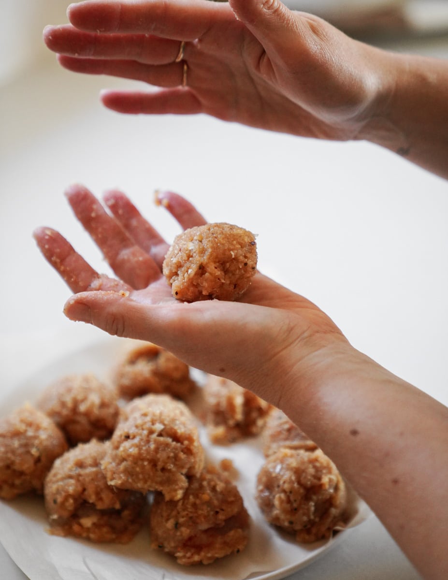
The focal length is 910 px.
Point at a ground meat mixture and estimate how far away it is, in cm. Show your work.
Position in the image: (154, 447)
Opposite edges: (136, 489), (174, 399)
Size in pixels = sqrt((174 - 136)^2 + (489 - 399)^2) = 98 px
Actual size ≈ 4.6 cm
Distance from the camera = focal length * actual size / size in pixels = 910 * 4.6 / 98 = 42.7 cm
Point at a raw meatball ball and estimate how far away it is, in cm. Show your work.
Position in the image: (90, 499)
Opposite edges: (55, 461), (129, 541)
Size in pixels = sqrt((129 - 55)^2 + (541 - 461)^2) = 109 px
Actual size ≈ 5.3 cm
Distance from the camera = focal length * actual size / size in pixels = 910 * 5.3 / 109 = 44.2 cm
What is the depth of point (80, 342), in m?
0.539
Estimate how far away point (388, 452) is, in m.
0.358
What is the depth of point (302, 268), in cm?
61.1
